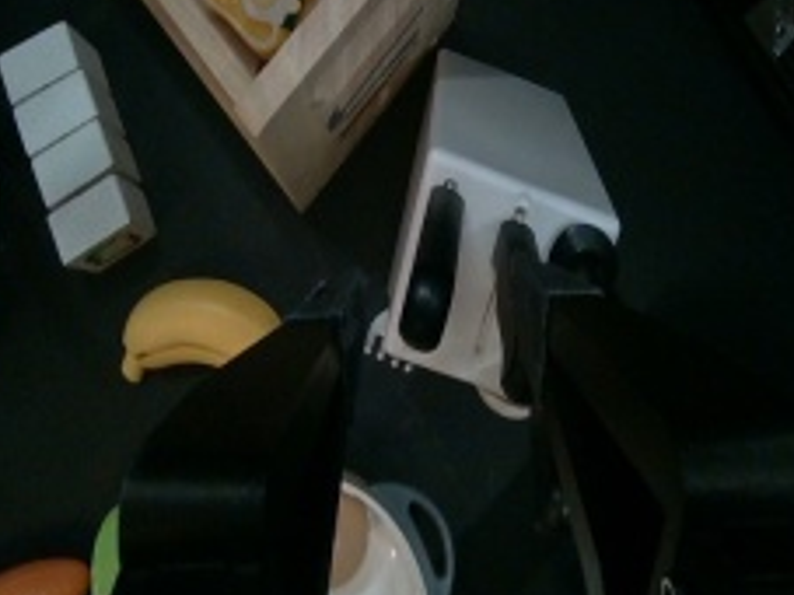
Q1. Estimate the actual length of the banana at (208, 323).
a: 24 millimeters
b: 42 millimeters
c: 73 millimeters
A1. c

